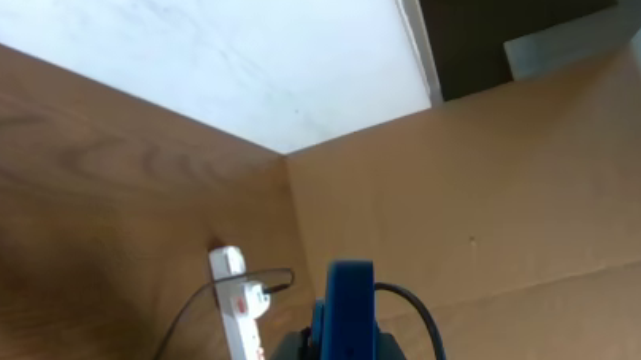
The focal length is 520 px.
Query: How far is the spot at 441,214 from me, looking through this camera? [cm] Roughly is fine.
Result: It's about 106 cm away.
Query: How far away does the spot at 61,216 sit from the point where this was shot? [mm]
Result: The depth is 504 mm.
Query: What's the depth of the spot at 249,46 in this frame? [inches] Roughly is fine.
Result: 23 in.
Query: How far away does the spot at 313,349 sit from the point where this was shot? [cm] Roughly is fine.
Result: Close to 8 cm.
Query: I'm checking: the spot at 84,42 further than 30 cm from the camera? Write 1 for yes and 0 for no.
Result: 1
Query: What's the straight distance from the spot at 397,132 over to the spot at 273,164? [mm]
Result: About 277 mm.
